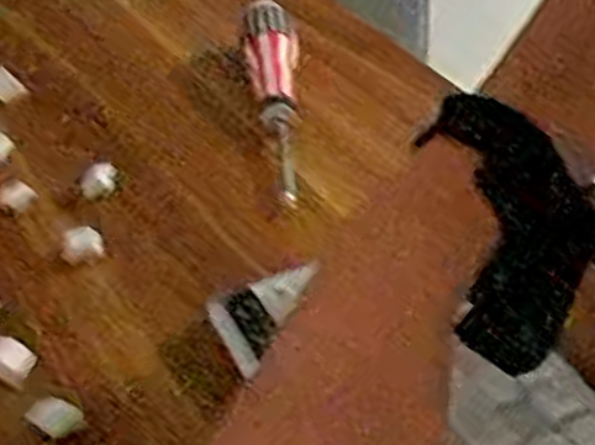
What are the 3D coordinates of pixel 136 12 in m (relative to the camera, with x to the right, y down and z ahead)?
(-0.141, -0.185, 0.852)

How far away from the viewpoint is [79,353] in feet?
1.55

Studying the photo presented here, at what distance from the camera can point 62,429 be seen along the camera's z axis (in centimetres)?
42.6

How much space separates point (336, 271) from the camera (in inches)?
14.28

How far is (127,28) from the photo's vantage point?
85.8 cm

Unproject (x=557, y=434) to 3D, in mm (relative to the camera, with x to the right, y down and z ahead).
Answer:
(105, 86, 390)

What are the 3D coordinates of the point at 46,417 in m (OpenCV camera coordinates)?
(-0.107, 0.083, 0.427)

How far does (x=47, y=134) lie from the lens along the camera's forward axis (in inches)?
24.38

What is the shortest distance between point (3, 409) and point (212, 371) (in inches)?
3.77

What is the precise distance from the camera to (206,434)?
0.41m

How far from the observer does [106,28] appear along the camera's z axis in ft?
2.71

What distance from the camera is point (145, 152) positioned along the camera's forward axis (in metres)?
0.70

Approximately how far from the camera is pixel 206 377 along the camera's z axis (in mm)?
432
